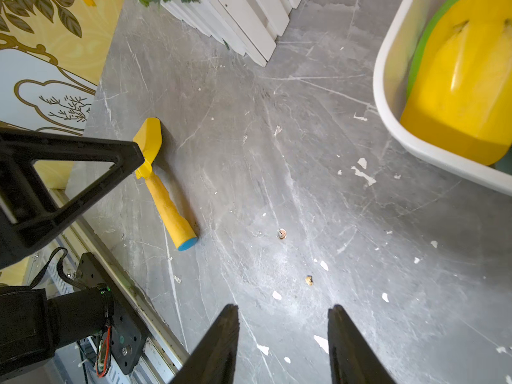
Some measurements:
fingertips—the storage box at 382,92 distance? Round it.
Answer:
13 cm.
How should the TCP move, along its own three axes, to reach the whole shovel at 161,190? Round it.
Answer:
15 cm left / 3 cm down / 19 cm forward.
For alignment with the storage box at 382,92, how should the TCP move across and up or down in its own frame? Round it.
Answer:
6 cm right / 8 cm up.
